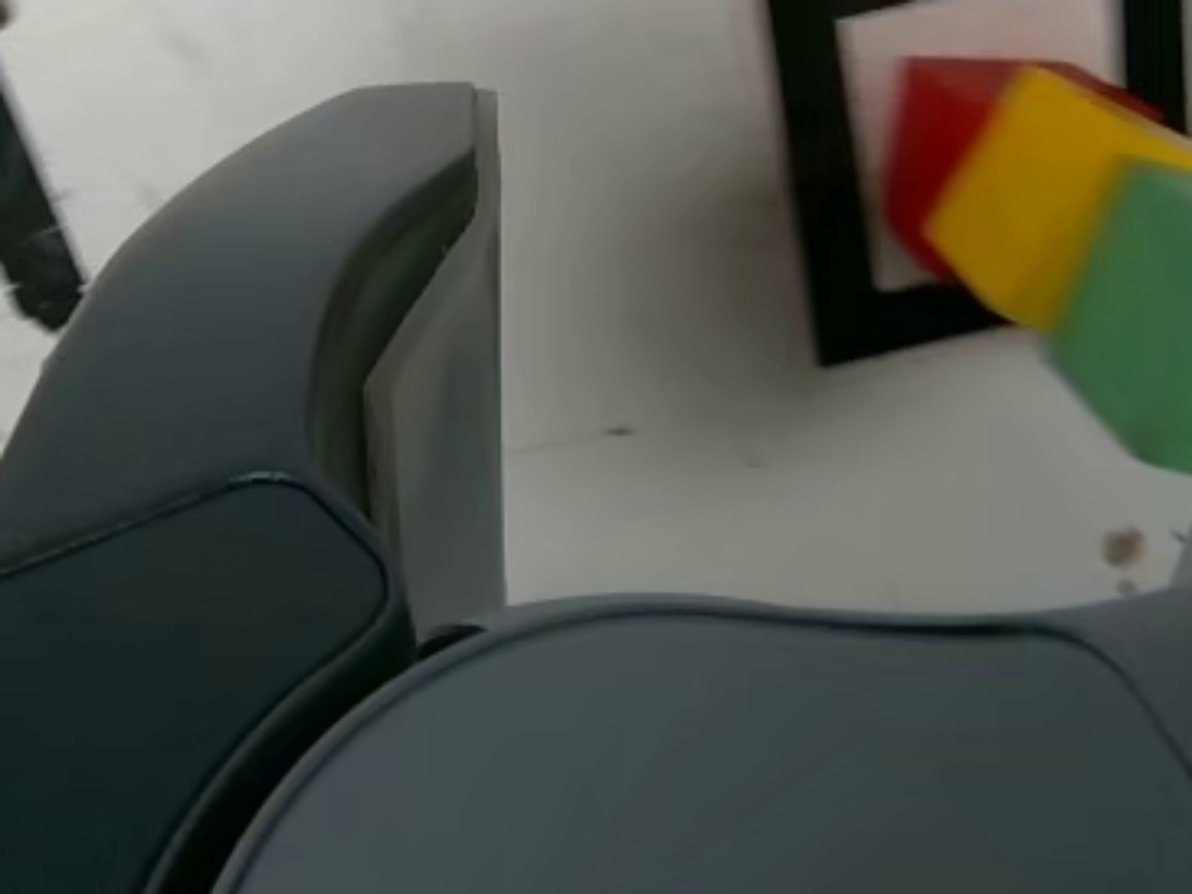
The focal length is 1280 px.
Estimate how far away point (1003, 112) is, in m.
0.26
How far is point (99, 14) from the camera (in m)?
0.29
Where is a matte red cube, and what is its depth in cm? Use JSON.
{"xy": [944, 93], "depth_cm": 27.7}
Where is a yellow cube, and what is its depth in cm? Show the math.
Pixel: (1026, 201)
Opposite edges: (999, 311), (1131, 113)
Size in the image = sqrt((1131 - 999)**2 + (311 - 113)**2) = 238 px
Real size ~ 4.4 cm
Depth = focal length * real size / size in the image = 1280 * 4.4 / 238 = 23.7 cm
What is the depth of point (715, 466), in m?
0.34
